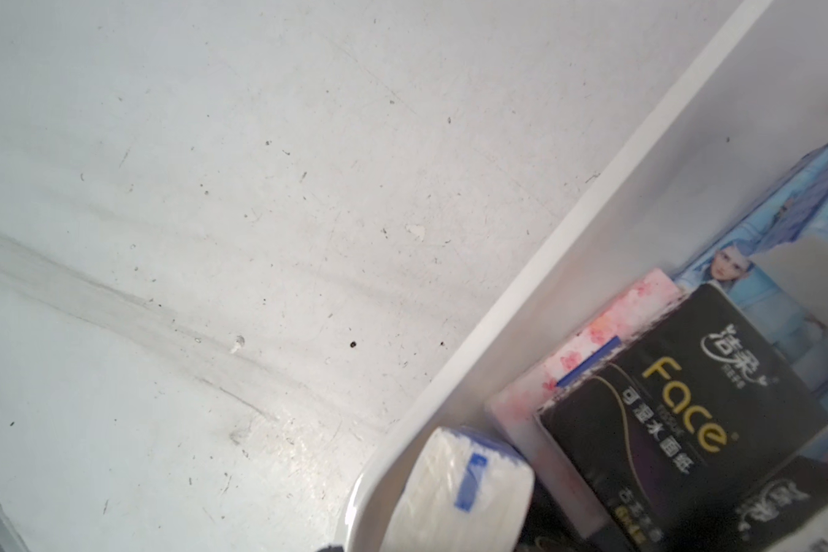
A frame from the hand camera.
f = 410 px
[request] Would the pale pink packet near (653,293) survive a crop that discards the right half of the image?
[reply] no
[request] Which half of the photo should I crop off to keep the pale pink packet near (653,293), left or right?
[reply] left
